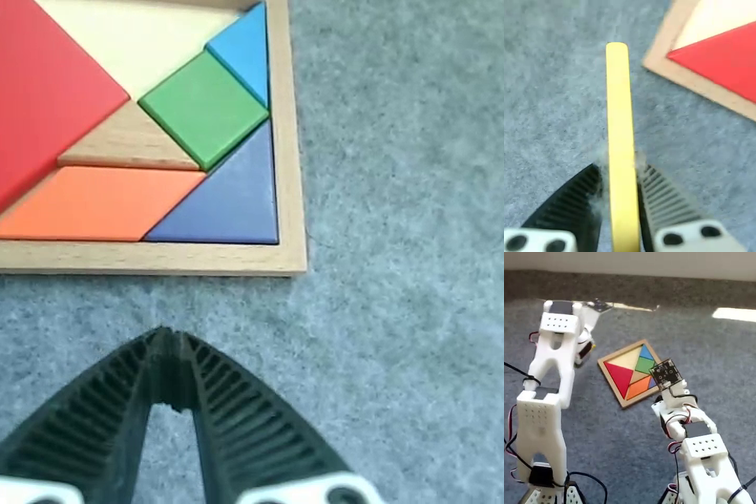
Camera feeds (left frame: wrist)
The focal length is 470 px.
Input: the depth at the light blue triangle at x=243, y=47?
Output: 18.7 cm.
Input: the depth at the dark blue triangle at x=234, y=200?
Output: 17.2 cm.
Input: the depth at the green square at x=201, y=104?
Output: 17.7 cm.
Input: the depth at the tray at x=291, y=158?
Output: 18.0 cm.
